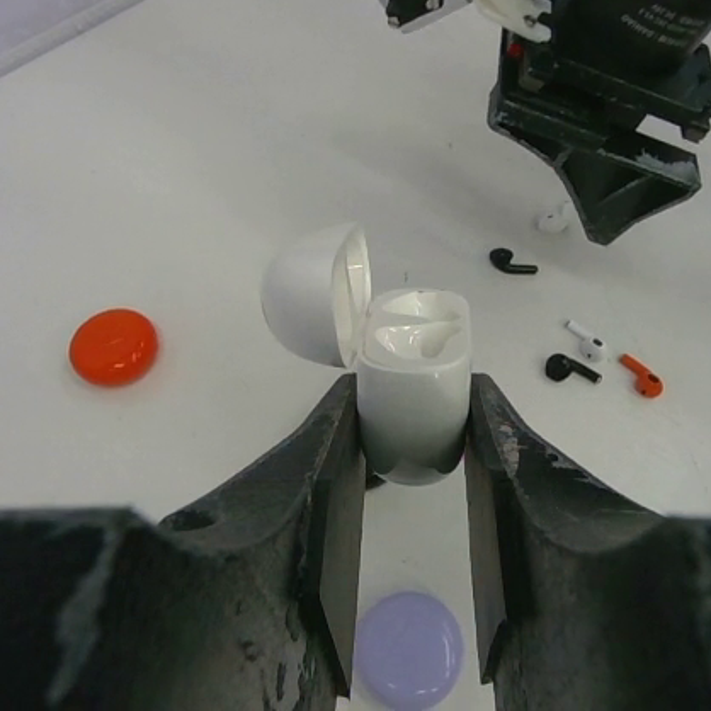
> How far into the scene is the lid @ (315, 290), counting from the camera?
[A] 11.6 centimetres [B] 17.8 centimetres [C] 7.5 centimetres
[A] 11.6 centimetres
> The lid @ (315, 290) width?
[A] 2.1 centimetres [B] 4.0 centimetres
[A] 2.1 centimetres
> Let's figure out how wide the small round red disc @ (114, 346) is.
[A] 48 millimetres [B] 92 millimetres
[A] 48 millimetres
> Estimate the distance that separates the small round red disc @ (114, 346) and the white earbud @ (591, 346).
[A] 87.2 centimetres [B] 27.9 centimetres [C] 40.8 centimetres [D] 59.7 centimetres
[B] 27.9 centimetres
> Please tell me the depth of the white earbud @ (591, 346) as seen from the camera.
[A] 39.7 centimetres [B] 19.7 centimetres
[A] 39.7 centimetres
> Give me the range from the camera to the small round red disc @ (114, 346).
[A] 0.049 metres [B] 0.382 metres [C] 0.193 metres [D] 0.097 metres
[B] 0.382 metres
